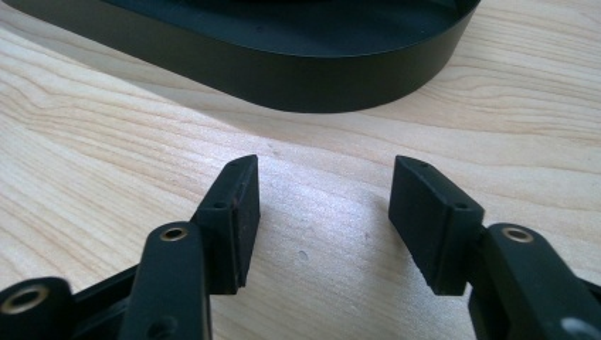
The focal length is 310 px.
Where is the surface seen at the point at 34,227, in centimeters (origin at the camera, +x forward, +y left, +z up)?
(10.7, 9.3, -2.0)

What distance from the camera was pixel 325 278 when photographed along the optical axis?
0.099 meters

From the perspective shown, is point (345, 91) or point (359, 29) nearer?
point (345, 91)

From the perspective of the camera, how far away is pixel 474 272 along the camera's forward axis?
0.221 ft

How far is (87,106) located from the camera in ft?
0.441

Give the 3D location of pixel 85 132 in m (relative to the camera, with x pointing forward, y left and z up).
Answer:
(0.128, 0.089, 0.016)

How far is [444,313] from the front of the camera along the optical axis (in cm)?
9.3

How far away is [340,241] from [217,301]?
0.044m

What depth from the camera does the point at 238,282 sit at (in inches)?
2.89

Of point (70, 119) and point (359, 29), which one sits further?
point (359, 29)

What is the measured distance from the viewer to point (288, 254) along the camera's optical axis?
0.102 metres

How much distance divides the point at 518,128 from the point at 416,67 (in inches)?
2.04

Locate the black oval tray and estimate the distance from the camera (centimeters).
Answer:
(298, 70), 11.1 centimeters

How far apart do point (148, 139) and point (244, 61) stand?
0.052 m

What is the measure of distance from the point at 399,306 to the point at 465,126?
0.080 metres

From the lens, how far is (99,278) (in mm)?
99

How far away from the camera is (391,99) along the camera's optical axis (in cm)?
13.3
